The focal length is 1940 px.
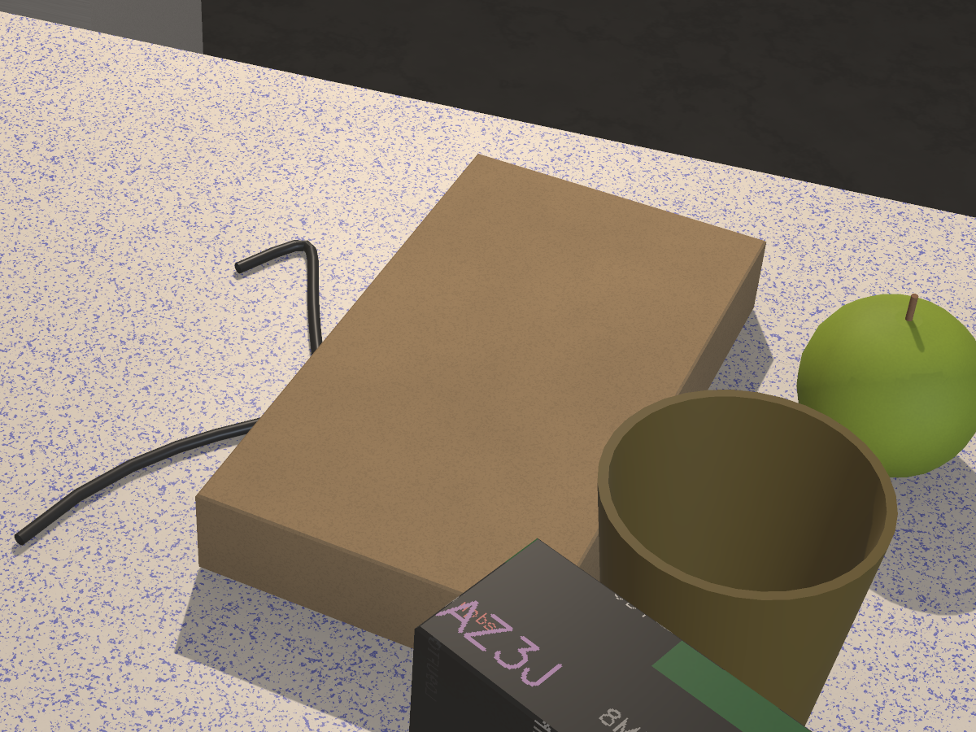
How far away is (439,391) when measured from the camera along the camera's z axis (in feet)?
2.171

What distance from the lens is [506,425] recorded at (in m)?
0.651

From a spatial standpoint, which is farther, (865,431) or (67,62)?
(67,62)

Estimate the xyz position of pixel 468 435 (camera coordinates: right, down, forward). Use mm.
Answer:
(-6, 23, 646)

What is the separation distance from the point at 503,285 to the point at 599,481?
19.1 cm

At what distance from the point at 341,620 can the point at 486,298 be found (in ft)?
0.459

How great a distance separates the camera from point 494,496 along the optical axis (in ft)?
2.049

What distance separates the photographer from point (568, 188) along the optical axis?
757mm

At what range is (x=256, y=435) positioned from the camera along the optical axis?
640 millimetres

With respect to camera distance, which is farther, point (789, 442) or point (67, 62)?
point (67, 62)

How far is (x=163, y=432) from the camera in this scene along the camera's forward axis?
0.687 metres

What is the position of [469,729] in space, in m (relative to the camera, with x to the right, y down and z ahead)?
(-0.004, 0.075, 0.400)

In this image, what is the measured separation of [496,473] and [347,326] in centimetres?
8.9

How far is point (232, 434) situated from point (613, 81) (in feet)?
4.657

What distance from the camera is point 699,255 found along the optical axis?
0.729 meters

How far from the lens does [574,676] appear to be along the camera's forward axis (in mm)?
389

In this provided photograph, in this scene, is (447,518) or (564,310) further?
(564,310)
